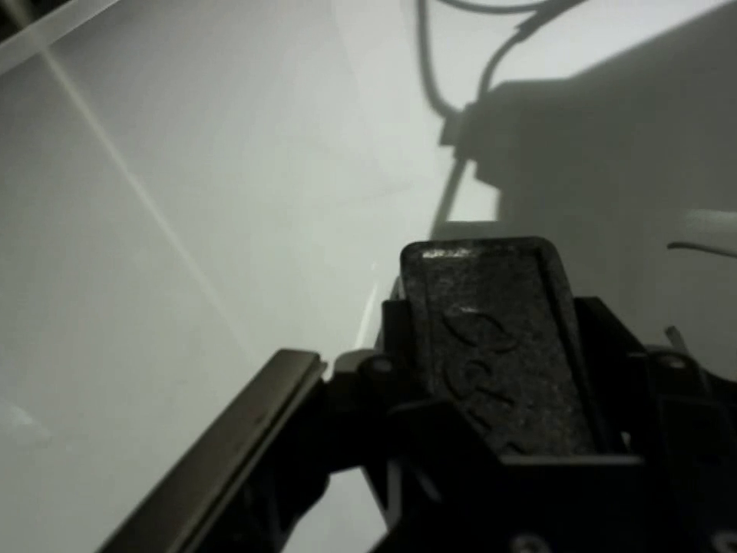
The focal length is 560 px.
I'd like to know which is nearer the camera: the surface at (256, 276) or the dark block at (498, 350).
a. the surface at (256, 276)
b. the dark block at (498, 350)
b
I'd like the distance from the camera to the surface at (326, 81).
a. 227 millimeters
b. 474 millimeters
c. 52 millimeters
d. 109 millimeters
b
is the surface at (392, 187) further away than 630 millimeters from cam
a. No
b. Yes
a
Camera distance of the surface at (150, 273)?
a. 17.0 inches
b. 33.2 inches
a
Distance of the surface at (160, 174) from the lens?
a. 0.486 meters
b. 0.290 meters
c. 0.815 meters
a
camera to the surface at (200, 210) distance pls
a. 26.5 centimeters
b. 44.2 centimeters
b
